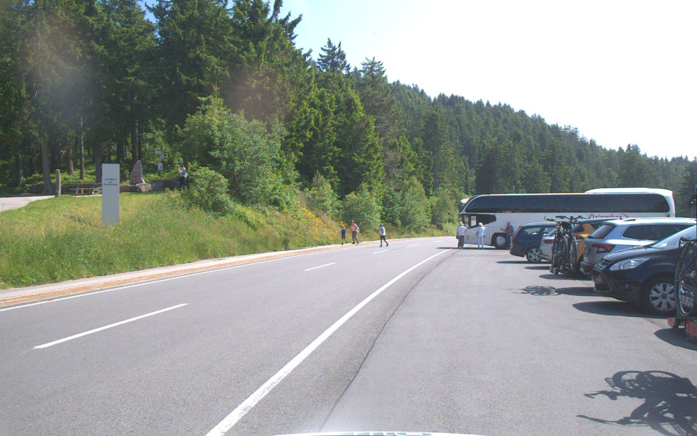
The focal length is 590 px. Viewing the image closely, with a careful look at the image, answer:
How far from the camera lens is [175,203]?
30576mm

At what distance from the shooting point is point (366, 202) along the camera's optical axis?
192ft

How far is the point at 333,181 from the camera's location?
6318cm

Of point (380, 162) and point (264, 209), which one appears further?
point (380, 162)

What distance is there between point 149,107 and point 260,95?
11155 mm

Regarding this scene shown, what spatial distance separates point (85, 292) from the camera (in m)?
14.2

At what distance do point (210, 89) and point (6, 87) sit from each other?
17.5m

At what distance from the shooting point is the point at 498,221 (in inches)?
1494

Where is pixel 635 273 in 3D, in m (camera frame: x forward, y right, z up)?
(9.76, 4.68, -0.94)

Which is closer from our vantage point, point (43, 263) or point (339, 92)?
point (43, 263)

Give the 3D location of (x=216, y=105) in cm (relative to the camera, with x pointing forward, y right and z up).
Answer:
(4007, -942, 708)

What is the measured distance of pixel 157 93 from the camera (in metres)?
49.2

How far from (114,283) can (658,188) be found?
31662 millimetres

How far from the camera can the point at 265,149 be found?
3767cm

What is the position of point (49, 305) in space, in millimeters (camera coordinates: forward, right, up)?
(11822, -6149, -1740)

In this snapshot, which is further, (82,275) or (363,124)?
(363,124)

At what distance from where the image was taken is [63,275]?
1707cm

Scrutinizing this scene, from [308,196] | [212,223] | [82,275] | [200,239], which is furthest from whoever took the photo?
[308,196]

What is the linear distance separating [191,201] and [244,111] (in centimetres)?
1676

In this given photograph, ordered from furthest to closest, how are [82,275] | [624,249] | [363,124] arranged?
[363,124]
[82,275]
[624,249]

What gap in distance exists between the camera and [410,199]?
78.9 metres

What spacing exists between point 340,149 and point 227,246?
36.6 m

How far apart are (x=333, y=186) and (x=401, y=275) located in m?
46.7
